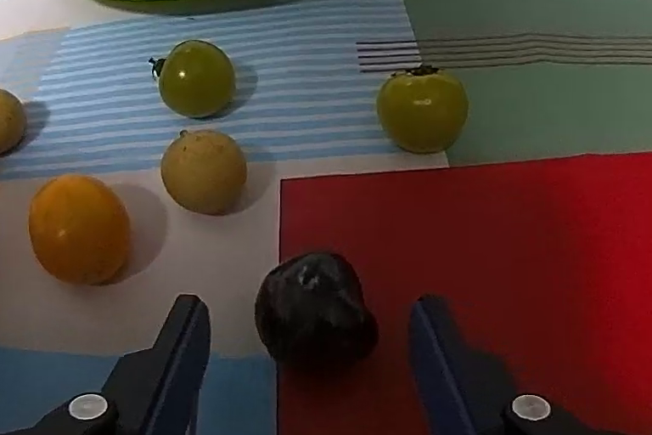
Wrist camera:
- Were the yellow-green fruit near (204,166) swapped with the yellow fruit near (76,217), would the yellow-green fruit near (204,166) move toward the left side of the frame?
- yes
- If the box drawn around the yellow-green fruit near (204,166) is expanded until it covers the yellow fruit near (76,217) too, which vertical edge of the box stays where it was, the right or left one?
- right
